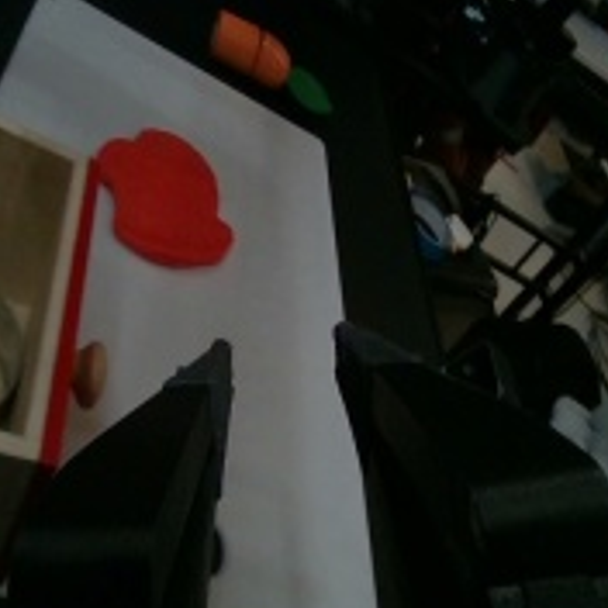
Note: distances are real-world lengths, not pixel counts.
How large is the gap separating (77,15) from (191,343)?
0.672 feet

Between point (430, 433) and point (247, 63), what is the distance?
0.369 m

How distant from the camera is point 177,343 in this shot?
0.277 m

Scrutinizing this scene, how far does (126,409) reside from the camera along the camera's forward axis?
0.803ft

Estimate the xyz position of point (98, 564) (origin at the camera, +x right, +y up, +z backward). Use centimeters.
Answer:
(-2.7, -2.5, -6.9)

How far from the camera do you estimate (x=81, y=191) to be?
18.3 centimetres

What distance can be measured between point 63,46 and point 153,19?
87mm

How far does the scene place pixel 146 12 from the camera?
1.309 feet

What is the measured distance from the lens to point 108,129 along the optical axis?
1.050ft

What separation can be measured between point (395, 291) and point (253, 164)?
0.123 m

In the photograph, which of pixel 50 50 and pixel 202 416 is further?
pixel 50 50

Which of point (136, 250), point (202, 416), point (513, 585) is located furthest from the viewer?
point (136, 250)

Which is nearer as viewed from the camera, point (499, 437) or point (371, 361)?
point (499, 437)

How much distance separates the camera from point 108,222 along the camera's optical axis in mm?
288

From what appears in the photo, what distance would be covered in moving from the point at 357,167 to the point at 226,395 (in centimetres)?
33.9

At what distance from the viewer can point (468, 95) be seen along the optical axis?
639 millimetres

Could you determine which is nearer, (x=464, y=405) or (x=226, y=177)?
(x=464, y=405)

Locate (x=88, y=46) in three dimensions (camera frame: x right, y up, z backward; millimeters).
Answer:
(-144, 129, -346)

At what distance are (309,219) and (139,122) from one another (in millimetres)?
125

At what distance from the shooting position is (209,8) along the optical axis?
44.8 cm

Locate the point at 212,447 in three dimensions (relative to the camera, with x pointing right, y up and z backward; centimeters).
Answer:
(-2.0, -2.3, -11.6)

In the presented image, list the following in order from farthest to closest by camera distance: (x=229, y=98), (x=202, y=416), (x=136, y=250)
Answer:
1. (x=229, y=98)
2. (x=136, y=250)
3. (x=202, y=416)

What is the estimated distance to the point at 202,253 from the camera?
0.307 meters
